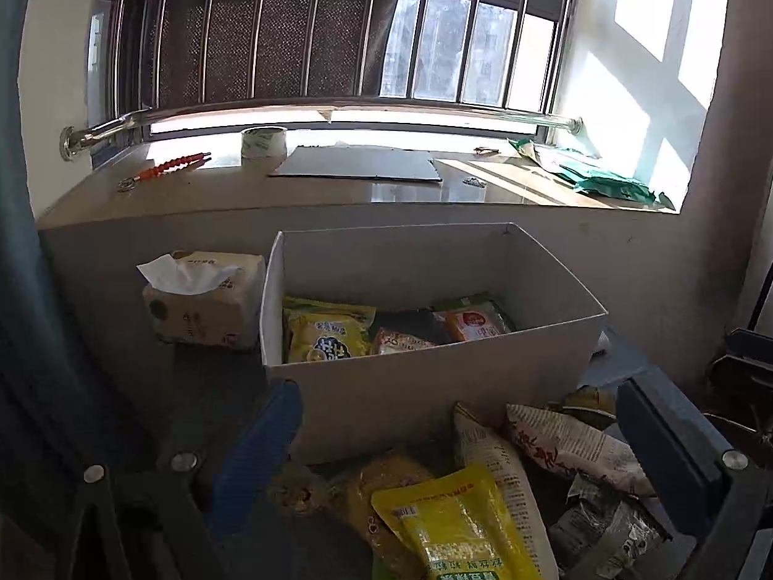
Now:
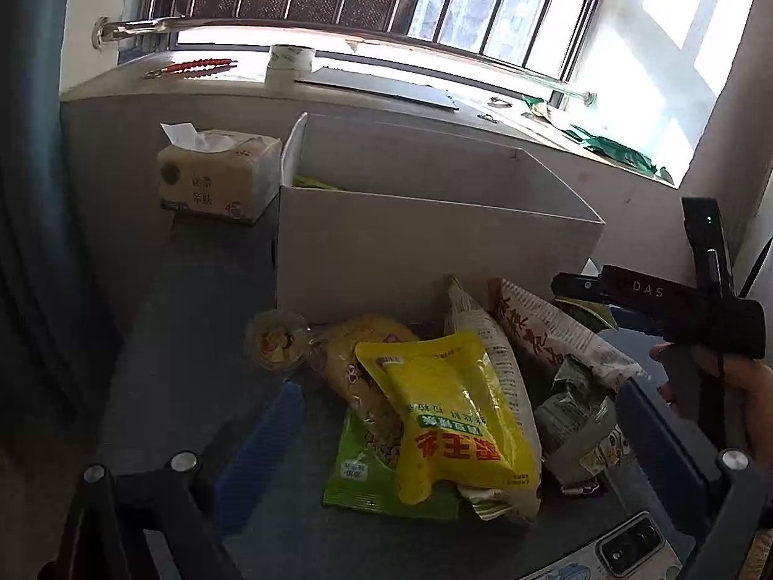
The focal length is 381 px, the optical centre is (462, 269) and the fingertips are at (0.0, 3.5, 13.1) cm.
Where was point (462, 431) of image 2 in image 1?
out of view
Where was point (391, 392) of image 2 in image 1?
[410, 543]
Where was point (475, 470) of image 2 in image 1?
out of view
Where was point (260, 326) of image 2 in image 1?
[278, 485]
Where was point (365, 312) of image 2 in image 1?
[378, 454]
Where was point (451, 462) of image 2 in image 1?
out of view
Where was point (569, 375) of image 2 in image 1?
[582, 489]
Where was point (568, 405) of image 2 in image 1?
[582, 523]
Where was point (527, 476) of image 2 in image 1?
out of view
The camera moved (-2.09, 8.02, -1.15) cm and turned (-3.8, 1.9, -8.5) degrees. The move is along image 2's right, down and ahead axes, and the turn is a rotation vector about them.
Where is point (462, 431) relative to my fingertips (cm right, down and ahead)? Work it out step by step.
In image 1: out of view, so can't triangulate
Depth by eye ≈ 18.2 cm
Right of the camera ≈ 0.0 cm
Down from the camera ≈ 8.3 cm
Offset = (right, down, depth) - fingertips = (0.0, 8.3, 18.2) - (0.0, 3.5, 13.1) = (0.0, 4.8, 5.1) cm
Between the fingers? no
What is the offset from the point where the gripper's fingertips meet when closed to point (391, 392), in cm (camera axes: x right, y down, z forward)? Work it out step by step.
In image 1: (410, 543)
Lens distortion: too large to triangulate
Depth by eye ≈ 21.1 cm
Right of the camera ≈ -4.1 cm
Down from the camera ≈ 7.1 cm
Offset = (right, down, depth) - fingertips = (-4.1, 7.1, 21.1) - (0.0, 3.5, 13.1) = (-4.1, 3.6, 8.0) cm
Between the fingers? no
